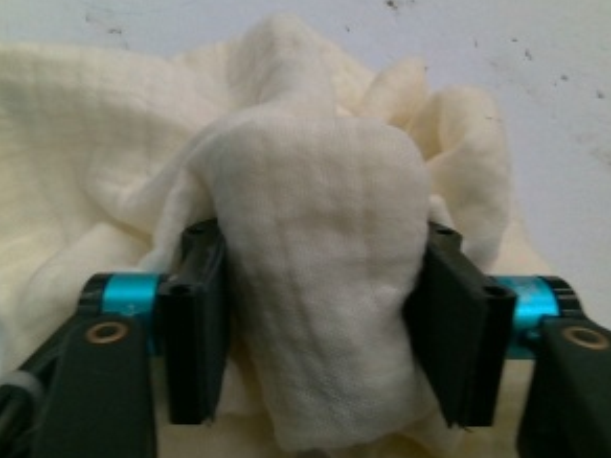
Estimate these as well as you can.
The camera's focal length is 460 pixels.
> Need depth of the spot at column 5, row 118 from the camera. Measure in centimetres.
10.4
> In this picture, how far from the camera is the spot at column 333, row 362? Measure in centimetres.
8.3
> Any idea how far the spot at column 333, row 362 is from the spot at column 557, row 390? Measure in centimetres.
3.5
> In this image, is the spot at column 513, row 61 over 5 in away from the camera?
Yep
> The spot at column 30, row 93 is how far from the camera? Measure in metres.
0.103
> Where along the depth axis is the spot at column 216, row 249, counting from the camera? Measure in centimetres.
8.1
